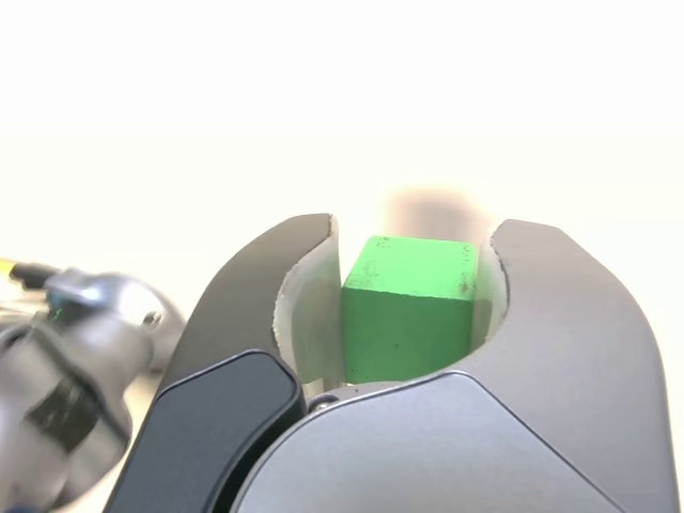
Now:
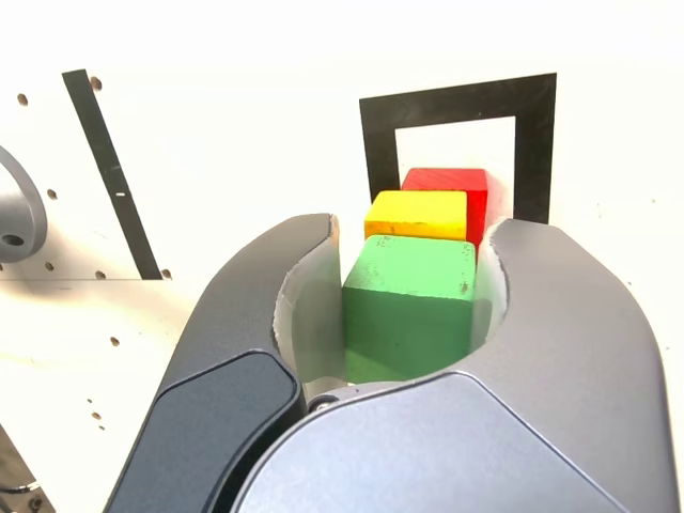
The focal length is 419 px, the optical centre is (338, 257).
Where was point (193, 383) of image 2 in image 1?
on the gripper
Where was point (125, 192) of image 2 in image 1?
hidden
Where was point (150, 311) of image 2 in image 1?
hidden
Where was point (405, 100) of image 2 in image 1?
hidden
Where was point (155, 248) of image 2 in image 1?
hidden
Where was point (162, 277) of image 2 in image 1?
hidden
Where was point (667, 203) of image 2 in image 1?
out of view
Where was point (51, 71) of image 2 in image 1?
hidden
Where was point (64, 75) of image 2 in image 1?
hidden
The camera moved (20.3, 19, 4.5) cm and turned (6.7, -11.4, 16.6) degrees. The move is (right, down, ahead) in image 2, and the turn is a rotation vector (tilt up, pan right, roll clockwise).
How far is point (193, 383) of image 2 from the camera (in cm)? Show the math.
Same point in image 1: it moves with the camera, so can't triangulate
Depth ~ 7.1 cm
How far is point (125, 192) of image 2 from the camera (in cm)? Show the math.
Same point in image 1: hidden, so can't triangulate
Depth ~ 29.3 cm
